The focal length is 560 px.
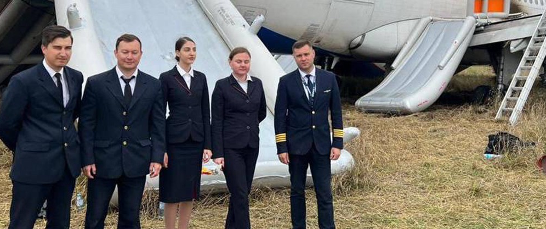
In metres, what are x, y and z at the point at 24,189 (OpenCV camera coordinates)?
(-1.30, 0.39, 2.93)

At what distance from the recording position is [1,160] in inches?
252

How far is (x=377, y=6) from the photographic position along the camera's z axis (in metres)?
11.6

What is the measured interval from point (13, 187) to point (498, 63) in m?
11.6

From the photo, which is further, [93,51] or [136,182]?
[93,51]

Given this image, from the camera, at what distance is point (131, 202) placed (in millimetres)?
3354

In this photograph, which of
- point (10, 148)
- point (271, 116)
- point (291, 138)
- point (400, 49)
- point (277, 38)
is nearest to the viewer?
point (10, 148)

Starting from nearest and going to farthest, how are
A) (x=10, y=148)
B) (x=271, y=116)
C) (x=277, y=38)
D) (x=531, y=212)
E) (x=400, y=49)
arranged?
(x=10, y=148)
(x=531, y=212)
(x=271, y=116)
(x=277, y=38)
(x=400, y=49)

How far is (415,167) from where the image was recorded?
20.9 feet

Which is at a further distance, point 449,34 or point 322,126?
point 449,34

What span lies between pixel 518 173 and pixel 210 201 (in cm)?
334

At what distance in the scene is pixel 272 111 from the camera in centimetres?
604

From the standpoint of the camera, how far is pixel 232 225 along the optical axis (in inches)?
153

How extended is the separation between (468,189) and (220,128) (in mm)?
2818

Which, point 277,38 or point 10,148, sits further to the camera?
point 277,38

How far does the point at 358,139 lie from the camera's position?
25.0 ft

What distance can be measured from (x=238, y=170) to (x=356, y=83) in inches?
551

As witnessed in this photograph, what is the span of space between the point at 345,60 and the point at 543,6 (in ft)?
21.7

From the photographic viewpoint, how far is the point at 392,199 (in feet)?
16.7

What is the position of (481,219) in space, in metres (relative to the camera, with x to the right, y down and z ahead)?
(1.65, 0.84, 4.49)

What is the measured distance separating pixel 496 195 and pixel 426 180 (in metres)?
0.79

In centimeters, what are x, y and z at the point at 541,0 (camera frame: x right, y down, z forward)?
(776, -330, 1648)

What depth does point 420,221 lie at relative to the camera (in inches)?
177
